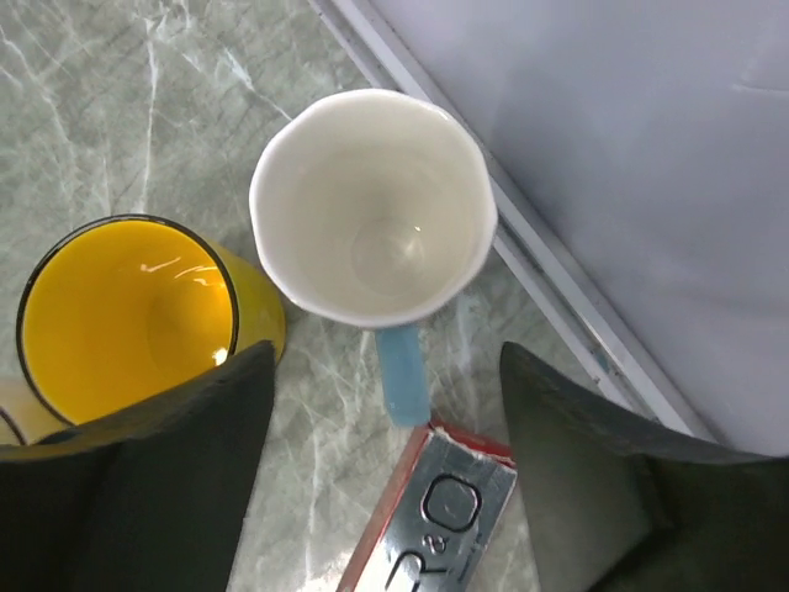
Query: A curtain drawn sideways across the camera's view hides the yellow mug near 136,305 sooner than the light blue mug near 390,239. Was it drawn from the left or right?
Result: Left.
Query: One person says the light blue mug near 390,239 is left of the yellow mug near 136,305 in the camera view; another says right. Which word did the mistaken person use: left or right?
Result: Left.
